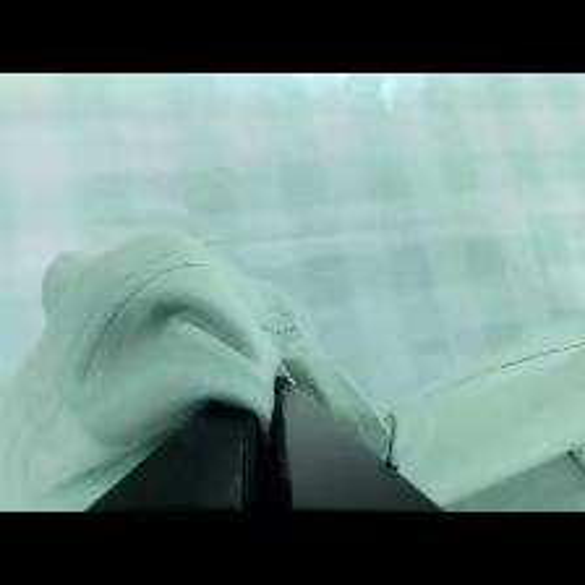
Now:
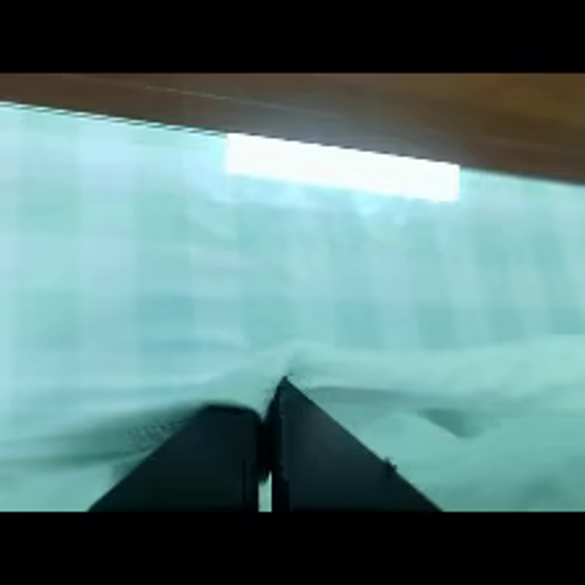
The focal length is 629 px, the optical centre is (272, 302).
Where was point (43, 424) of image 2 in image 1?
out of view
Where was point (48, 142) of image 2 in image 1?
out of view
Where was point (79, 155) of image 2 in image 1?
out of view
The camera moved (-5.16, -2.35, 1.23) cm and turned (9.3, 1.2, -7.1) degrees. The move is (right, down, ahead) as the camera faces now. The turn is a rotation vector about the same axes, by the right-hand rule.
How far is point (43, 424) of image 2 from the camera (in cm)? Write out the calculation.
Match in image 1: out of view, so can't triangulate
Estimated depth ≈ 37.4 cm
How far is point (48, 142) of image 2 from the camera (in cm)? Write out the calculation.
Match in image 1: out of view, so can't triangulate
Estimated depth ≈ 43.1 cm
